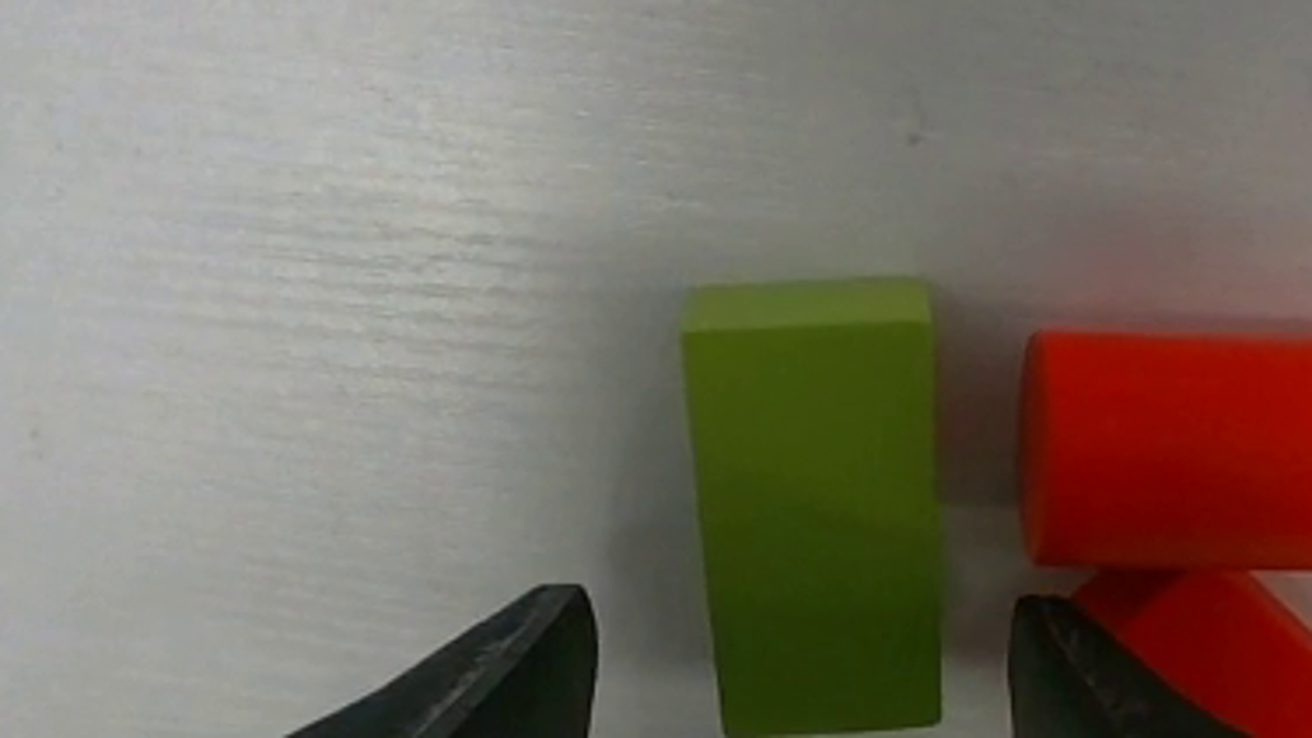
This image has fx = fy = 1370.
**Question:** If someone looked at this image through the back of the sheet, on which side of the red wooden cylinder at 1170,445 would they see the lime-green block at 806,372, right or left?
**Answer:** right

**Question:** If the frame were rotated by two half-turns, where would the red wooden cylinder at 1170,445 sit relative to the lime-green block at 806,372, left or right?
**Answer:** right

